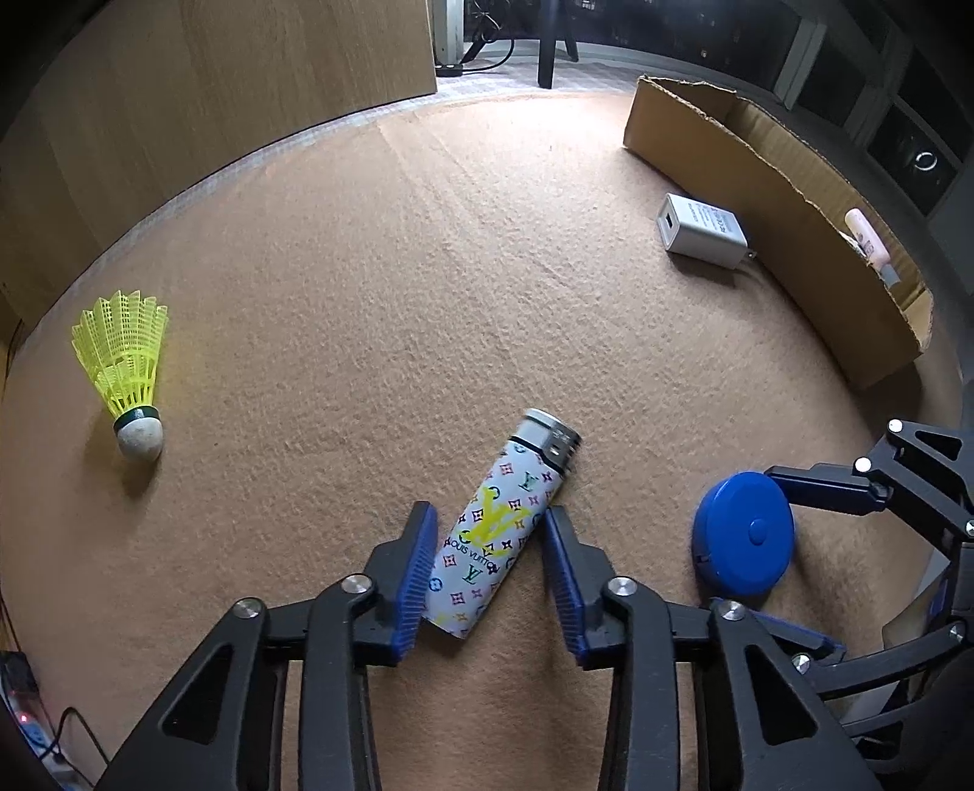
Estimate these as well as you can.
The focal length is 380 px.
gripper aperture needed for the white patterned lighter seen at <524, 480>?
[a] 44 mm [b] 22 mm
b

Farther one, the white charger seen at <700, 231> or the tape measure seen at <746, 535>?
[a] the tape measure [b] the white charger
b

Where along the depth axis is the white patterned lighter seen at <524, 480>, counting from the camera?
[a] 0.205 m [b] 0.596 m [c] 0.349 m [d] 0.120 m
d

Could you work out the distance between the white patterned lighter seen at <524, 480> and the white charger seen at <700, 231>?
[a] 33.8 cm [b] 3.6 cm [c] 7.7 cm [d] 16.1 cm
d

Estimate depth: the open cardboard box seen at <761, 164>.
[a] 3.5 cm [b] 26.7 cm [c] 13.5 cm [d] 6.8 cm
c

